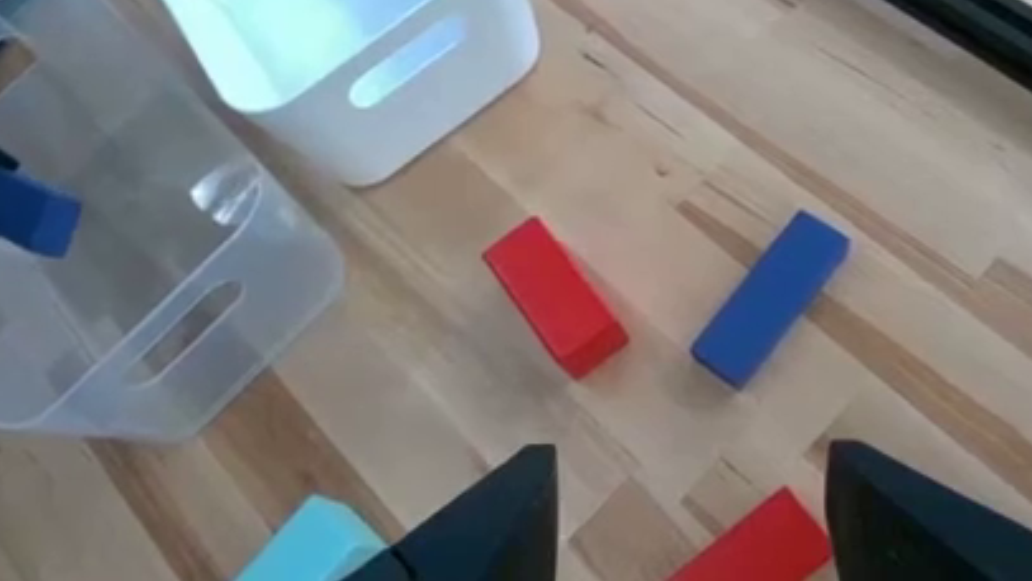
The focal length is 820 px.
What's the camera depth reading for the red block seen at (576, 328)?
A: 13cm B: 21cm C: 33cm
C: 33cm
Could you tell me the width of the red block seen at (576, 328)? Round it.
3cm.
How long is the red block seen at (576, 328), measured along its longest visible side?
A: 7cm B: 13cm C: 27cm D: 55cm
A: 7cm
